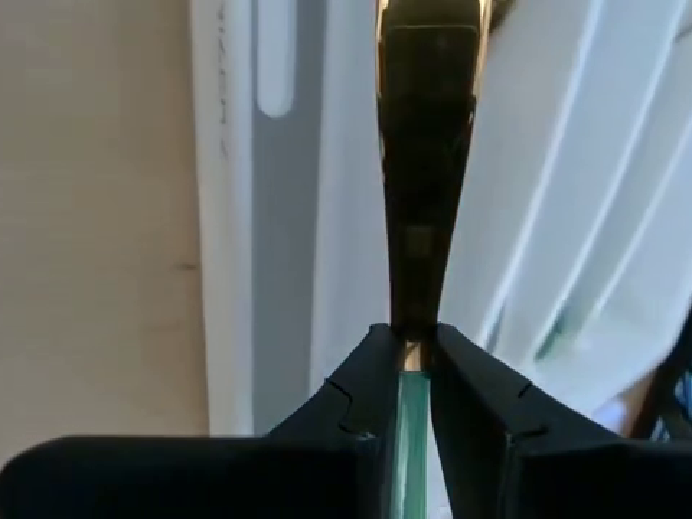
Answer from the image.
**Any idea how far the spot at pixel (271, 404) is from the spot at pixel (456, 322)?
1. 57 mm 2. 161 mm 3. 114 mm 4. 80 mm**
4

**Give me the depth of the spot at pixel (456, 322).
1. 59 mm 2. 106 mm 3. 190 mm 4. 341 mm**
3

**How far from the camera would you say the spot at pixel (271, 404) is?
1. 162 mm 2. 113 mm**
1

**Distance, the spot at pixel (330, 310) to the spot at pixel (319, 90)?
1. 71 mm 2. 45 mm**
1

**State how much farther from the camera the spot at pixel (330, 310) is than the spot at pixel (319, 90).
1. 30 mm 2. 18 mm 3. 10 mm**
1

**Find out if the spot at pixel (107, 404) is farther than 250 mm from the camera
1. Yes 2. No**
2

